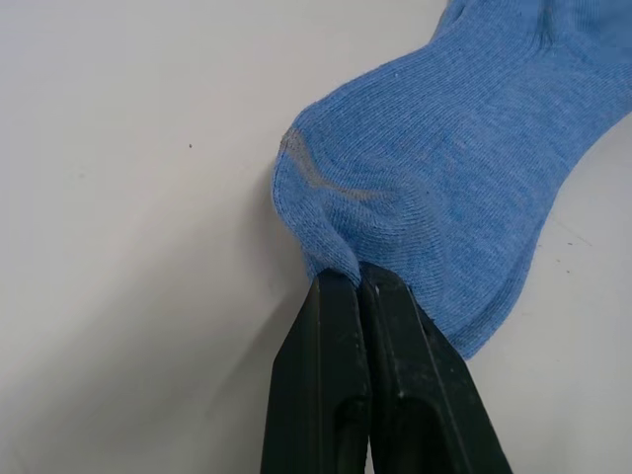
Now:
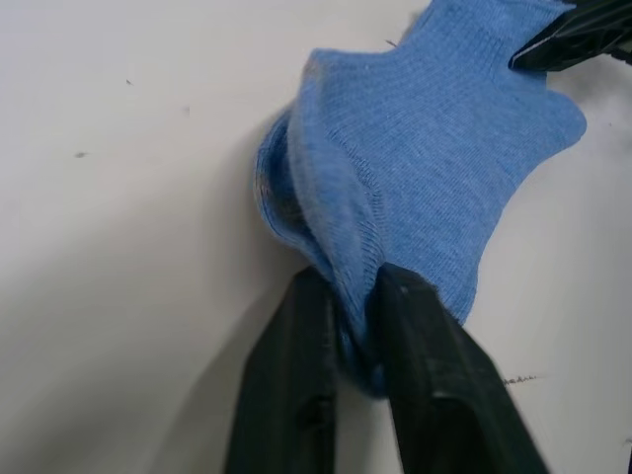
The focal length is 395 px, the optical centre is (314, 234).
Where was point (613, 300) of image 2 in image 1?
out of view
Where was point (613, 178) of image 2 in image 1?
out of view
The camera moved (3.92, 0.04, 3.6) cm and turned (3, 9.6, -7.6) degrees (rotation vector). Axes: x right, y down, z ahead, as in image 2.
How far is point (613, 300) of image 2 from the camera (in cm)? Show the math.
Same point in image 1: out of view, so can't triangulate
Depth by eye ~ 15.3 cm
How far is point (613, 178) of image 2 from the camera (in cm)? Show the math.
Same point in image 1: out of view, so can't triangulate
Depth by eye ~ 20.7 cm
